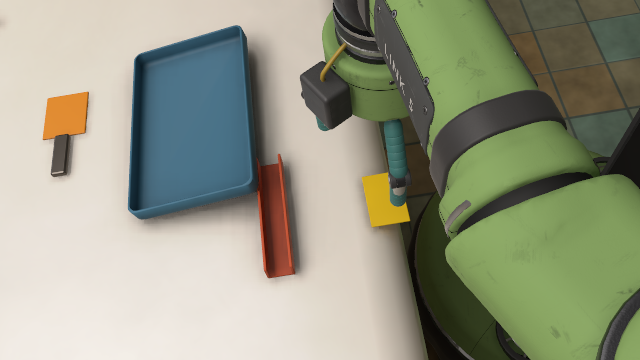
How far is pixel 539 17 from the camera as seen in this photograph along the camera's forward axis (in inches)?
71.83

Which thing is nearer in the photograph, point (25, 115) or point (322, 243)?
point (322, 243)

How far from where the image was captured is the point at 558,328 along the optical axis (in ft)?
0.697

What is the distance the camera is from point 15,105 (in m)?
0.749

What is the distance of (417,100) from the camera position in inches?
10.74

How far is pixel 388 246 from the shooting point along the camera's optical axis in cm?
61.9

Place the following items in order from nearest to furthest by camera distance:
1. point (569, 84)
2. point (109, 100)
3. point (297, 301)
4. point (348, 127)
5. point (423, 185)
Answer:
point (297, 301), point (348, 127), point (109, 100), point (423, 185), point (569, 84)

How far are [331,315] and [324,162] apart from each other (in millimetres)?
170

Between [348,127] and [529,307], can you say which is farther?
[348,127]

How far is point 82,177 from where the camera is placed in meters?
0.686

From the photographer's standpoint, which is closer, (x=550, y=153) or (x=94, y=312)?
(x=550, y=153)

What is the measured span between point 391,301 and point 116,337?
0.269 meters

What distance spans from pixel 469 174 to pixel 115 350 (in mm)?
460

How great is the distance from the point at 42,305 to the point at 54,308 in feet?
0.046

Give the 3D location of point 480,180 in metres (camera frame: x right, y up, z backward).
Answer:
(0.062, 0.000, -0.235)

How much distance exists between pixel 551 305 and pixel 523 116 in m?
0.074

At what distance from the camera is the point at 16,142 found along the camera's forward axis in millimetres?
721

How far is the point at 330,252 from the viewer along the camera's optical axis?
60.9 cm

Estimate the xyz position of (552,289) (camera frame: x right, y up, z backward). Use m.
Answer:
(0.082, -0.039, -0.214)

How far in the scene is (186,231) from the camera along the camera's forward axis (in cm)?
63.8

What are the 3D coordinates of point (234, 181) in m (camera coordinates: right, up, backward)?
(-0.090, -0.002, -0.637)

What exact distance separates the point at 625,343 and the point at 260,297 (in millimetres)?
434

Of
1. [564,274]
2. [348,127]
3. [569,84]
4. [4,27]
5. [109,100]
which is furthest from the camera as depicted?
[569,84]
